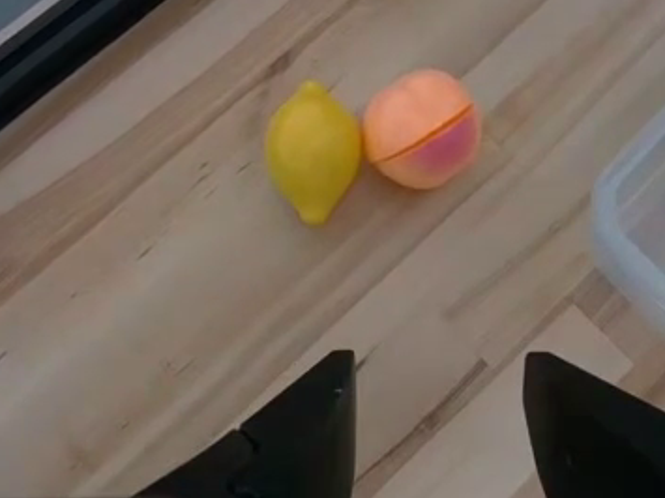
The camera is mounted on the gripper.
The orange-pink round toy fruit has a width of 4.9 centimetres.
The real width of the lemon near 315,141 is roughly 4.4 centimetres.
